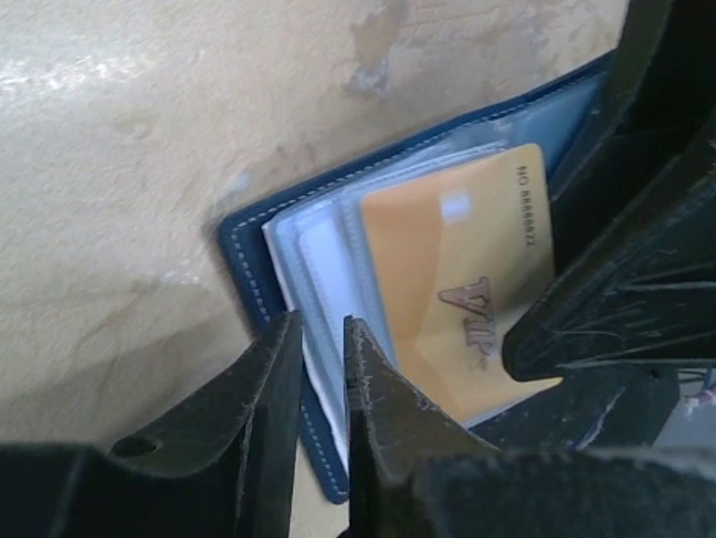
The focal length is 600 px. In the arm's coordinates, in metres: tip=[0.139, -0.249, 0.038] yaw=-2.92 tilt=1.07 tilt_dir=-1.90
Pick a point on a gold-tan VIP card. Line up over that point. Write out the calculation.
Gold-tan VIP card: pixel (460, 242)
Spot straight below the gripper: (258, 318)
Error right in the picture: about 0.040 m
Error up in the picture: about 0.022 m
Picture right, in the arm's axes = (cos(yaw), sin(yaw)) = (cos(-2.92), sin(-2.92)) = (-0.976, -0.220)
Picture up, in the arm's axes = (-sin(yaw), cos(yaw)) = (0.220, -0.976)
Move = error right * picture right + error up * picture up = 0.040 * (-0.976, -0.220) + 0.022 * (0.220, -0.976) = (-0.034, -0.030) m
Target = tip + move = (0.139, -0.249) + (-0.034, -0.030) = (0.105, -0.279) m
Length of the move = sqrt((-0.034)^2 + (-0.030)^2) = 0.045 m
Already lined up (within 0.02 m)? 0.045 >= 0.02, so no
